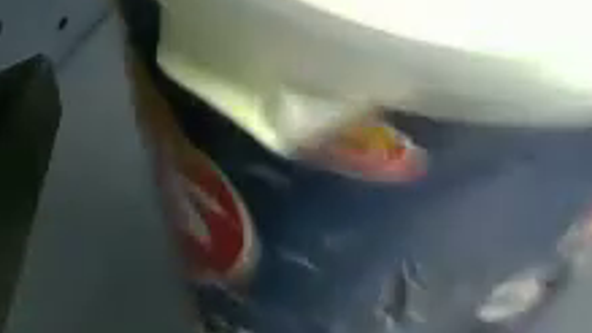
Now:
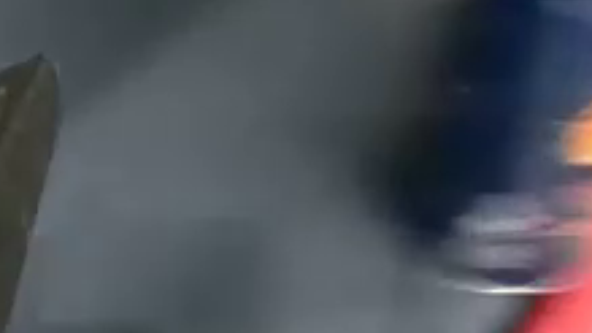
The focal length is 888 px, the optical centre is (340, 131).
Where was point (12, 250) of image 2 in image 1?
on the gripper
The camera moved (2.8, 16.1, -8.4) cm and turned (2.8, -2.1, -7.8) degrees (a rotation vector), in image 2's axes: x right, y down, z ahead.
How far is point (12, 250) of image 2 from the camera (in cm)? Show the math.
In image 1: it moves with the camera, so can't triangulate
Estimated depth ~ 10.9 cm
